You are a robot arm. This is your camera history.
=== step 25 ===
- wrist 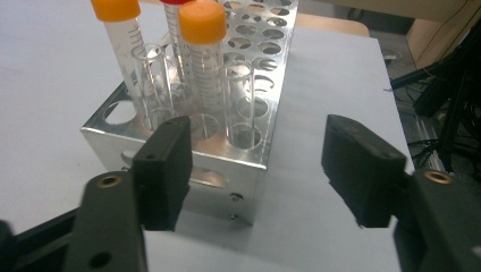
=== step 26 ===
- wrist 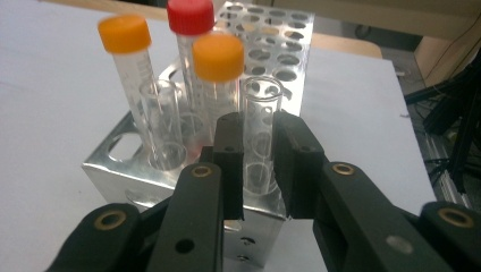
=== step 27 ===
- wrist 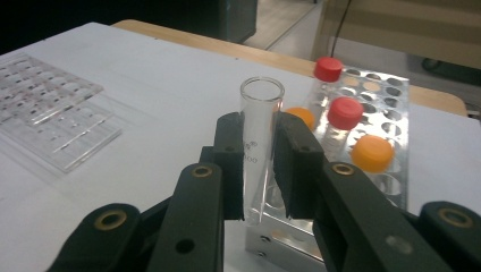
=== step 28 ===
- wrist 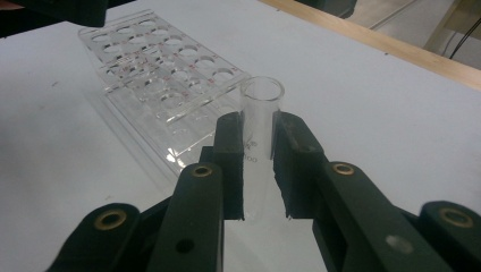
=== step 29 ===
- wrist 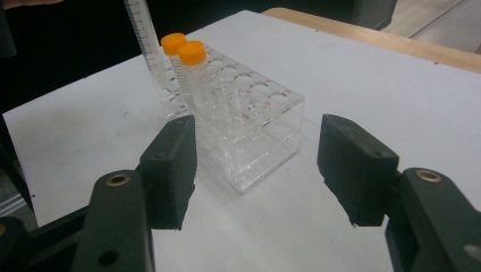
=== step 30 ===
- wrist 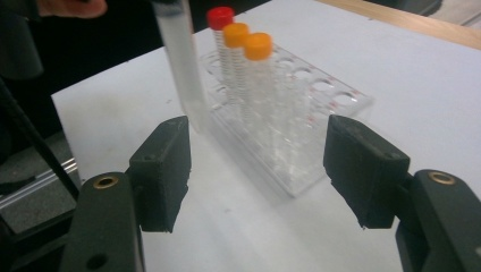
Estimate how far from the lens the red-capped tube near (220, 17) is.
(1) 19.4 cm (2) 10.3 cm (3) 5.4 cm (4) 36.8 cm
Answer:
(1)
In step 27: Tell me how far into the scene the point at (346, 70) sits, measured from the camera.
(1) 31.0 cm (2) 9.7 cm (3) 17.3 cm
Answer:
(1)
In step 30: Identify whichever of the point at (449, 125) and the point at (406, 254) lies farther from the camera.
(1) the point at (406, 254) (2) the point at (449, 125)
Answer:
(2)
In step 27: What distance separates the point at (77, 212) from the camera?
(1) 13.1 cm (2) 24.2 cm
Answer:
(2)
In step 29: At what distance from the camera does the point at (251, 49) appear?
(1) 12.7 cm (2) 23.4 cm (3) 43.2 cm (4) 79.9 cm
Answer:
(3)
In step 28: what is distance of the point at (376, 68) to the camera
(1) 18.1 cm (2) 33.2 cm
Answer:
(2)
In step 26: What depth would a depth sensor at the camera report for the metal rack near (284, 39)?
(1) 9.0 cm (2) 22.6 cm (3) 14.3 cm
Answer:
(2)
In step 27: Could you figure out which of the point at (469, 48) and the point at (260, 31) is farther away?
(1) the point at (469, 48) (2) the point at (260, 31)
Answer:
(2)
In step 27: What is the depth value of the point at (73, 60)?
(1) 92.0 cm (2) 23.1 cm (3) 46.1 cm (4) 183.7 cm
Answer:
(3)
